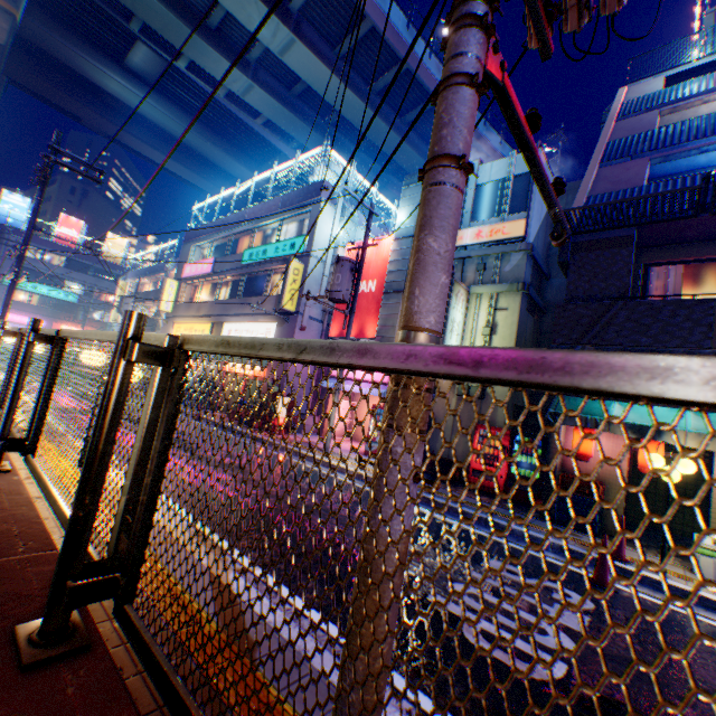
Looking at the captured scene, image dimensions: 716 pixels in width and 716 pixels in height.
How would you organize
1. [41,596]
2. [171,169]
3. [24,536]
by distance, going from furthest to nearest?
[171,169] > [24,536] > [41,596]

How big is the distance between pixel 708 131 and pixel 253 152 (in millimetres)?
38515

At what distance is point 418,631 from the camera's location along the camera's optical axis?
3.89 metres

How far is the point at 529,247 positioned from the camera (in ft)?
40.8

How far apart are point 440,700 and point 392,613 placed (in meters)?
2.44

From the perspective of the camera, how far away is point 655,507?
1074cm

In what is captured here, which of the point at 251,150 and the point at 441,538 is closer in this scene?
the point at 441,538

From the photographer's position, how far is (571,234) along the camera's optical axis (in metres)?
9.10

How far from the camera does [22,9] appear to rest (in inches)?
890

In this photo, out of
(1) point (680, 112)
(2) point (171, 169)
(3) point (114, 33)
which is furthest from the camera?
(2) point (171, 169)

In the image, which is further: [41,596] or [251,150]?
[251,150]

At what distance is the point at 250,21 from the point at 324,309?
18514 millimetres

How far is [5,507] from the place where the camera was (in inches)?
93.1

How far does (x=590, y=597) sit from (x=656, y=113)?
49.3 feet

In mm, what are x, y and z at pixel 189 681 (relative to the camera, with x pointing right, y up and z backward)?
(-1171, -2253, -2490)

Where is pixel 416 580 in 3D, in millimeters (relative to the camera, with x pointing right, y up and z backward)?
(830, -3138, -5059)

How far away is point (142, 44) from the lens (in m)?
27.4

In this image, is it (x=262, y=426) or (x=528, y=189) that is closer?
(x=528, y=189)

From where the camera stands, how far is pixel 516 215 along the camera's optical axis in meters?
13.3

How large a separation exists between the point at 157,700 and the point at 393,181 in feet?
129

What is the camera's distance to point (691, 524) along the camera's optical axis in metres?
10.2

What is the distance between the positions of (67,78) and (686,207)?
153 feet

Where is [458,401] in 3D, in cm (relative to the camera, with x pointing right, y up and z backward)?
(370, -159, -1323)
